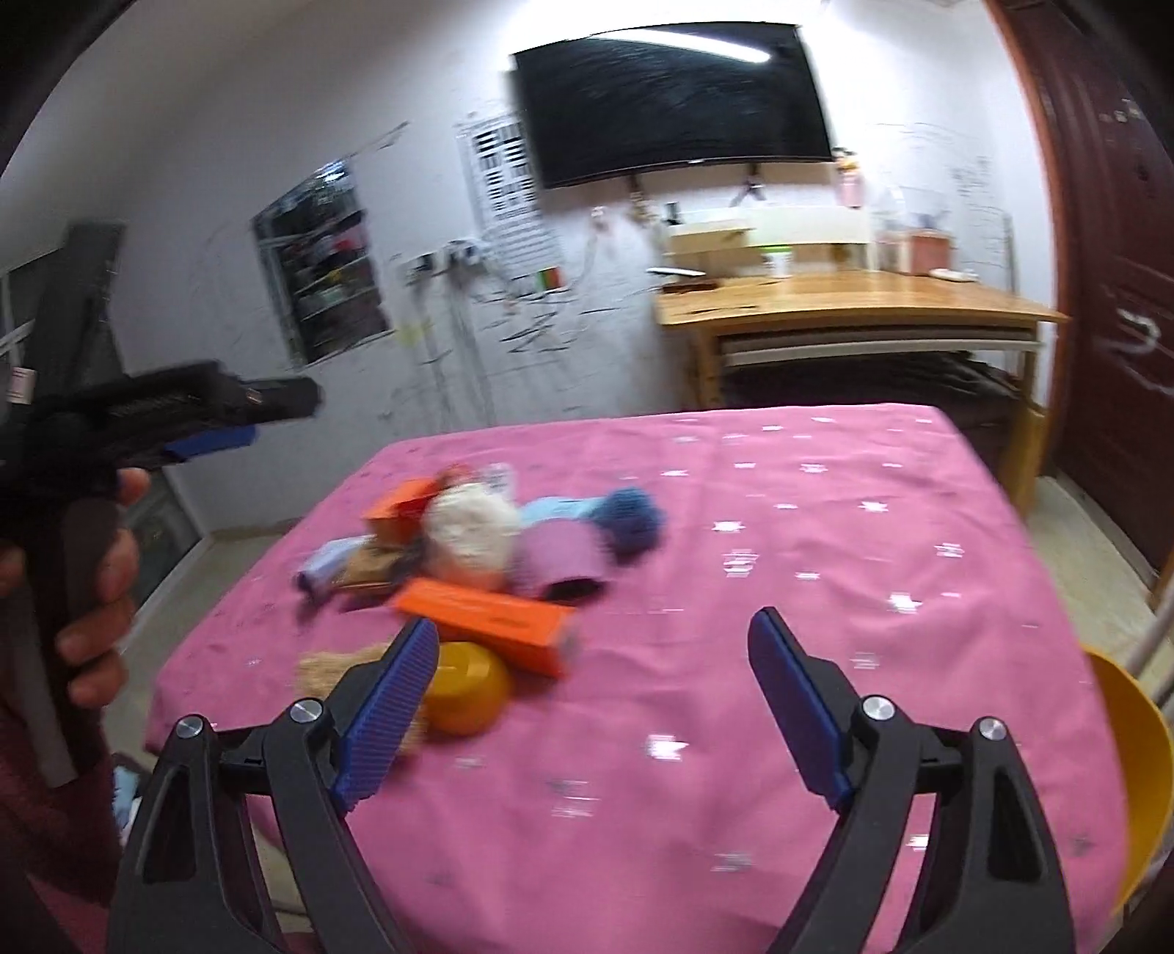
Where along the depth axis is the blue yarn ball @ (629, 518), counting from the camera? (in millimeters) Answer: Looks like 236 millimeters.
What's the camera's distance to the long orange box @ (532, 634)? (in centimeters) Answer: Maybe 17.8 centimeters.
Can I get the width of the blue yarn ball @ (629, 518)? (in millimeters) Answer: About 30 millimeters across.
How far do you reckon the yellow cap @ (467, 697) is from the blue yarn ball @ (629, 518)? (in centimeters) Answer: My estimate is 12.3 centimeters.
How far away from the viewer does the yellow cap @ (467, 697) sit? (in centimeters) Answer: Estimated at 16.2 centimeters.
